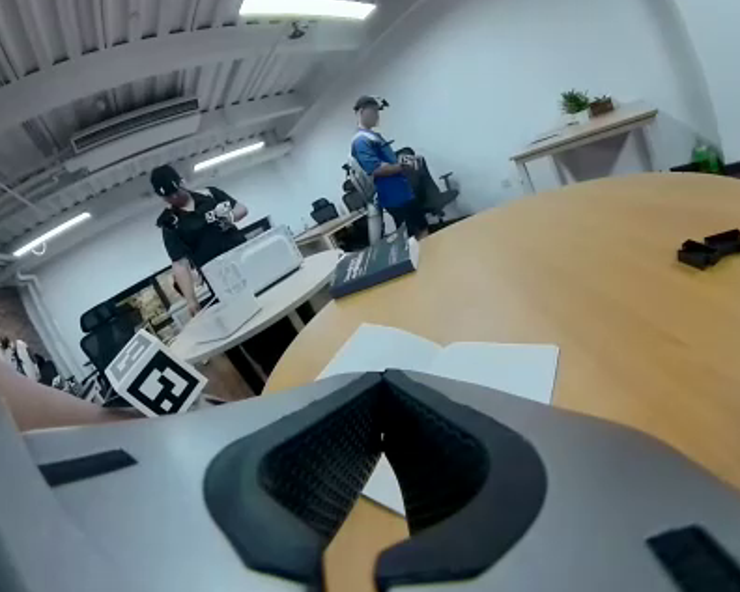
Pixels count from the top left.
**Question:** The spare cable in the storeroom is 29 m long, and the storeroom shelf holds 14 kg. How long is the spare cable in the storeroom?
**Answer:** The spare cable in the storeroom is 29 m long.

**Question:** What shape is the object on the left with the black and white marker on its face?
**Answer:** A cube

**Question:** How far apart, point to point, are the book at (443, 366) and the point at (464, 211)? Round it.
**Answer:** 332 cm

**Question:** Give me the range from the camera to the book at (443, 366). Round it.
**Answer:** 36 cm

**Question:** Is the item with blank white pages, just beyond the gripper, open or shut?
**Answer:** Lying open

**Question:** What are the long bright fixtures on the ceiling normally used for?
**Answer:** They are used to light the room.

